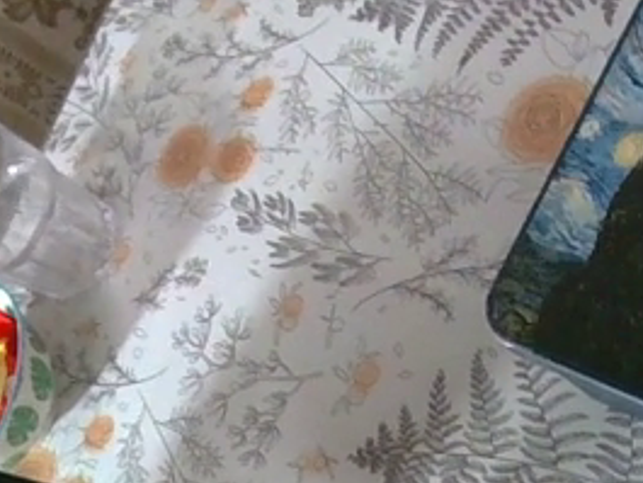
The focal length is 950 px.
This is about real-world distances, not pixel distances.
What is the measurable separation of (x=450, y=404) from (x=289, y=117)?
19.0 cm

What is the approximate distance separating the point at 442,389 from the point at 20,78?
1.506ft

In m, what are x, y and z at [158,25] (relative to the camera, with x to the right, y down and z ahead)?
(-0.104, -0.136, 0.610)

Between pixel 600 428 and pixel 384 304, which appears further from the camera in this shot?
pixel 384 304

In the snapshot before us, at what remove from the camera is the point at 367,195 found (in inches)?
17.81

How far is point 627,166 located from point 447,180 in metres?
0.14

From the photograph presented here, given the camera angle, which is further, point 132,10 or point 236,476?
point 132,10

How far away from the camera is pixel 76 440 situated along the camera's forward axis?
50.4 cm

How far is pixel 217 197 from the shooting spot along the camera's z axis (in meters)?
0.51

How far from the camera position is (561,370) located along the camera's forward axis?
0.29 metres

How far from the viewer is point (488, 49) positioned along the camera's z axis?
44.5 cm

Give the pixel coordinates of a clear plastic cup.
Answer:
(6,202)

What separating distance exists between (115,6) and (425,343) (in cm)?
37.0

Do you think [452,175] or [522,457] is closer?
[522,457]

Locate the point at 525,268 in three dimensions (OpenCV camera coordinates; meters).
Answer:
(0.062, 0.009, 0.303)

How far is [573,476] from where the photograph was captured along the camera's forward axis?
0.34 m

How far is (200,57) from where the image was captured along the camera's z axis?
0.57 m

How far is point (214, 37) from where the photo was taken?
22.45 inches
